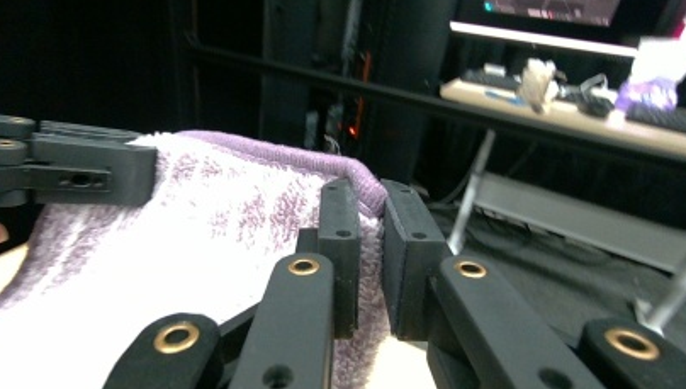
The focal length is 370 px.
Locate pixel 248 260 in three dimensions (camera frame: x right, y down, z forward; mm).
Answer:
(-31, 22, 120)

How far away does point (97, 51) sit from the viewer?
110.5 cm

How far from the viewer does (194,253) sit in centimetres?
12.8

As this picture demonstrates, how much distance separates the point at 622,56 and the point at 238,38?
1.24m

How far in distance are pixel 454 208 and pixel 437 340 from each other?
1952mm

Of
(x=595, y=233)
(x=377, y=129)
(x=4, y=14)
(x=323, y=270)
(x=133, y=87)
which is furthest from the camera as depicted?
(x=377, y=129)

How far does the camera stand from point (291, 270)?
6.8cm

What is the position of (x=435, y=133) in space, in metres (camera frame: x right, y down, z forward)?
(0.472, -0.312, 1.901)

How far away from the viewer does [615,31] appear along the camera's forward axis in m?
1.15

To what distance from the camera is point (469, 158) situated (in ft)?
6.08

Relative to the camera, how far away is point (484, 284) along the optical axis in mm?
67

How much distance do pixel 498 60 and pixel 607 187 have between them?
735 mm

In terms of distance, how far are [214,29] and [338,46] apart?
74.0 centimetres

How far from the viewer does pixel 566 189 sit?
1704 mm

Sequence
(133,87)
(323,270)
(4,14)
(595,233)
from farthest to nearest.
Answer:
(595,233) → (133,87) → (4,14) → (323,270)

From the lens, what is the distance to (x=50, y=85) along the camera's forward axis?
103.4 centimetres

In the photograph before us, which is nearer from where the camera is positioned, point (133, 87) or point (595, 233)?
point (133, 87)

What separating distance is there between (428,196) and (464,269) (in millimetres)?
2010

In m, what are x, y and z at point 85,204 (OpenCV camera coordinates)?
(-0.097, 0.004, 0.136)

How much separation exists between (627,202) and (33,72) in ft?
7.20

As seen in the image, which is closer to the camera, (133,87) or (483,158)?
(133,87)

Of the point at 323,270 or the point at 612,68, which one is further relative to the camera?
the point at 612,68

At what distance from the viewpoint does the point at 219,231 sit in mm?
129
